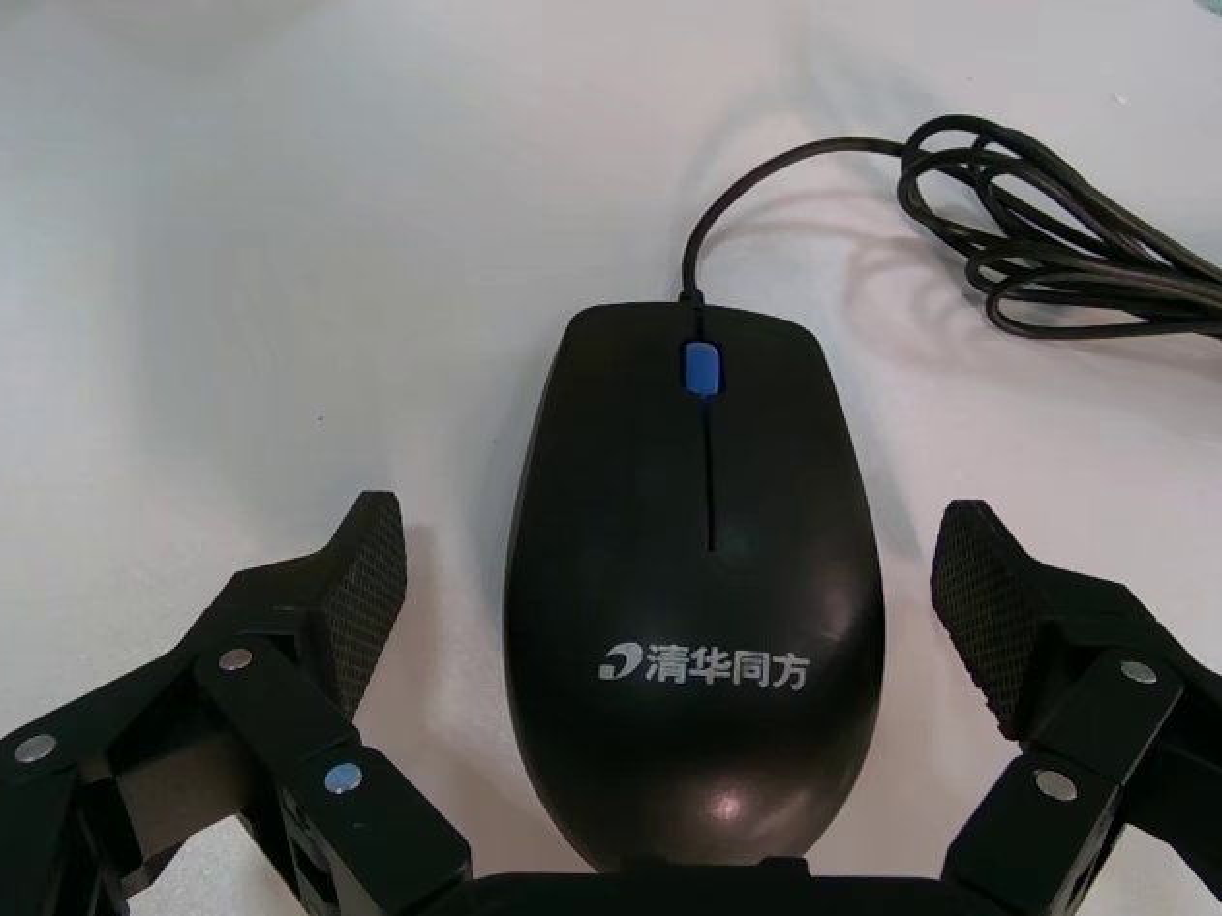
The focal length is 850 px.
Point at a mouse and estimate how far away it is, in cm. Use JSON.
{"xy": [696, 601], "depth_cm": 12.7}
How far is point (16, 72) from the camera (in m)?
0.206
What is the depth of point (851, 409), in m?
0.190
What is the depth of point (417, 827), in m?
0.074
